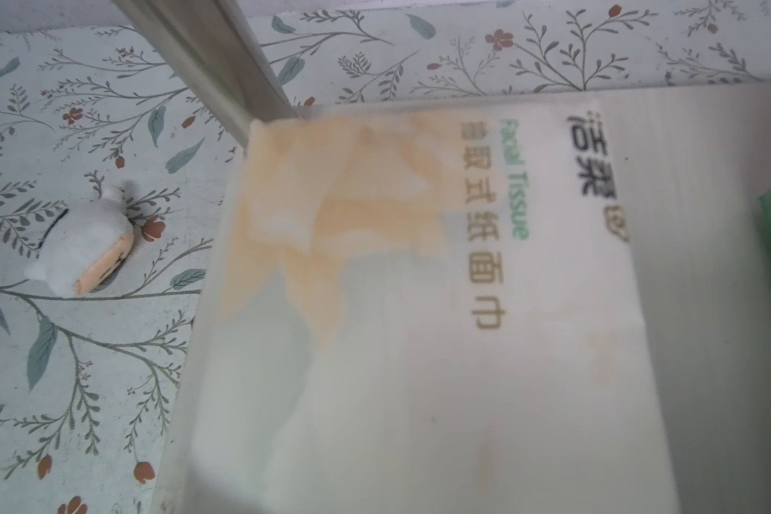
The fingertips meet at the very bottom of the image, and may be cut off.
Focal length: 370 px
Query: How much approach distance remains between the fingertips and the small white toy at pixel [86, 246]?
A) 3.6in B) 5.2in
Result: B
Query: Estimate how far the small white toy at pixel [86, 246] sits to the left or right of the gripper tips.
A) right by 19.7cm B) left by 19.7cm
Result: B
